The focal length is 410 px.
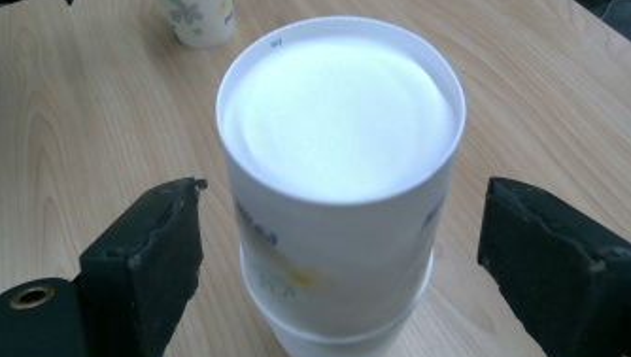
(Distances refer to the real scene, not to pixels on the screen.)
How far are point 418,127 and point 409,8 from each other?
327 millimetres

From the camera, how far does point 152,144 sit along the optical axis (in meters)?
0.31

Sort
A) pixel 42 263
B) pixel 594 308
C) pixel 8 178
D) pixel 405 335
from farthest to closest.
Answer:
pixel 8 178
pixel 42 263
pixel 405 335
pixel 594 308

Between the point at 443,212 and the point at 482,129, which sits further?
the point at 482,129

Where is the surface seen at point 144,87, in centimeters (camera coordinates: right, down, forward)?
(-14.3, -7.6, 34.1)

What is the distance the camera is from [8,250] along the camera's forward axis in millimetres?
268

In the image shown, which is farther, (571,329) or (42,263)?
(42,263)

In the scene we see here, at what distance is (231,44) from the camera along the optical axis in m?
0.36

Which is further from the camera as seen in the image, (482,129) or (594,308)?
(482,129)

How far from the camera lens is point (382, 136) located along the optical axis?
0.09 meters

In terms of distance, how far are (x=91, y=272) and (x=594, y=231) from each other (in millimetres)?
85

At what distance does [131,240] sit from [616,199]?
0.30 meters

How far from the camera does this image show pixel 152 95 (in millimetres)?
336

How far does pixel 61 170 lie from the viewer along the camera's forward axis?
0.984ft

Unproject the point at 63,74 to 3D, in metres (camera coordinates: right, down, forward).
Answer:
(-0.221, -0.091, 0.354)

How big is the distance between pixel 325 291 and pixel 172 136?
23.9 centimetres

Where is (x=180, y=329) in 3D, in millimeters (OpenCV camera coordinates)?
(-79, 89, 238)

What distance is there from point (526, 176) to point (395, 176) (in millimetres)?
231

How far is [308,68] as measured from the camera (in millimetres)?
103

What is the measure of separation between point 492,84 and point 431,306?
188mm

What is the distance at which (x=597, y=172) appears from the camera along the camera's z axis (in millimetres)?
281

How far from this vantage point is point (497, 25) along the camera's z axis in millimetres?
363

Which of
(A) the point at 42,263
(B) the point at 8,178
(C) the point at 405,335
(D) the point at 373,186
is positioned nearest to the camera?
(D) the point at 373,186
